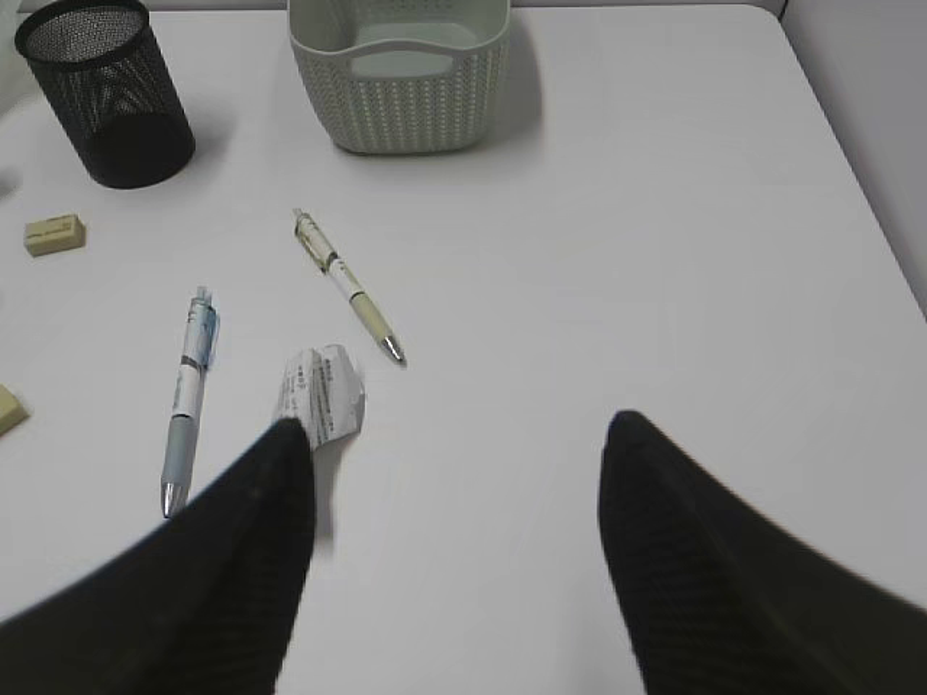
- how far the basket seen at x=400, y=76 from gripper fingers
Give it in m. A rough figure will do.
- Around 0.38 m to the basket seen at x=400, y=76.
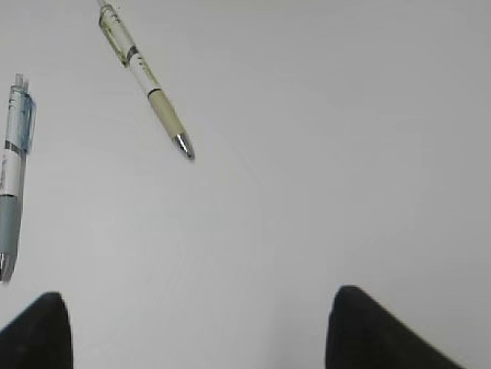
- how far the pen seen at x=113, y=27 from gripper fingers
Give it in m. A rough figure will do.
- Around 0.32 m to the pen seen at x=113, y=27.
